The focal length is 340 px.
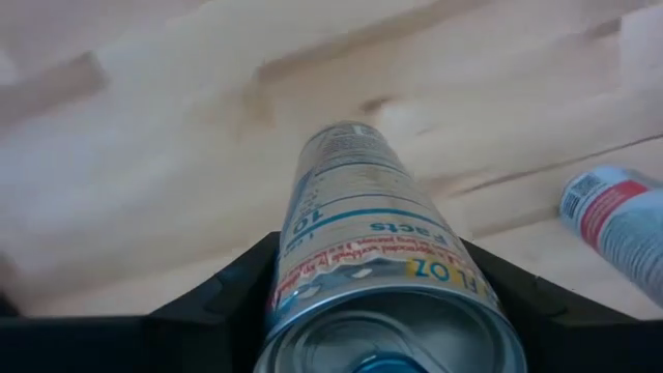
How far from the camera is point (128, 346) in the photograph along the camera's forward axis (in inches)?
1.37

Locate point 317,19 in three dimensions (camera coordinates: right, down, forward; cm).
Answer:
(-1.0, -10.2, 20.0)

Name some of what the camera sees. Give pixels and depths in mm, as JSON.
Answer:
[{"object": "silver can", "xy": [357, 222], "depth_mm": 76}]

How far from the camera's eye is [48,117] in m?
0.230

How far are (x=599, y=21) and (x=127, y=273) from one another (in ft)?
1.268

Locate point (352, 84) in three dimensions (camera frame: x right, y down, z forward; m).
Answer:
(0.012, -0.068, 0.215)

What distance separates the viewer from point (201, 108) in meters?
0.224

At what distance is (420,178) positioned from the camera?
0.241 meters

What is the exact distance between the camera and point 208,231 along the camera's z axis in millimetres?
266

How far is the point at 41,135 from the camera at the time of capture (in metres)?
0.235

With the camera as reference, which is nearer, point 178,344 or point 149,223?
point 178,344

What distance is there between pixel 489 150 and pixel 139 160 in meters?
0.249

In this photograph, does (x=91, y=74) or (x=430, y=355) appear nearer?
(x=430, y=355)

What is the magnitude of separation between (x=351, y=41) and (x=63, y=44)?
0.182 m

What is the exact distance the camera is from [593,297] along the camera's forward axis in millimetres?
288

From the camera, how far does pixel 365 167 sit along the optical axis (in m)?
0.107

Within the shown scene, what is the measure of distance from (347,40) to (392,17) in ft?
0.096
